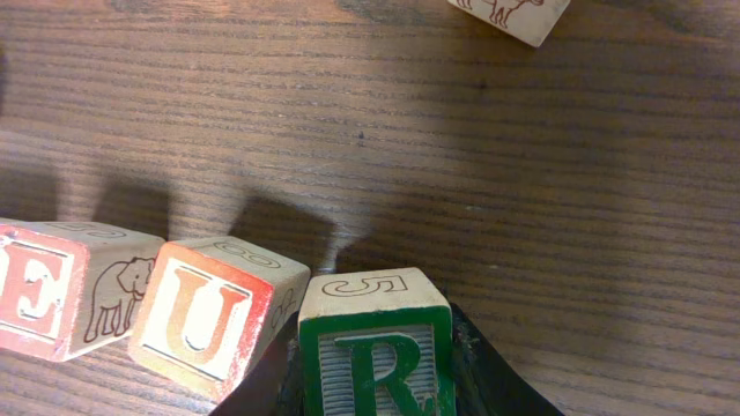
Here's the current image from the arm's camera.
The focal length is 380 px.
Q: Quick one: depth of the spot at pixel [234, 23]? Reply in plain English.
A: The depth at the spot at pixel [234, 23] is 0.121 m.
Q: Determine whether the spot at pixel [257, 207] is located at a distance greater than 0.2 m from the camera.
A: nope
Q: Camera-to-spot at pixel [680, 249] range? Reply in plain English.
A: The depth of the spot at pixel [680, 249] is 0.100 m.
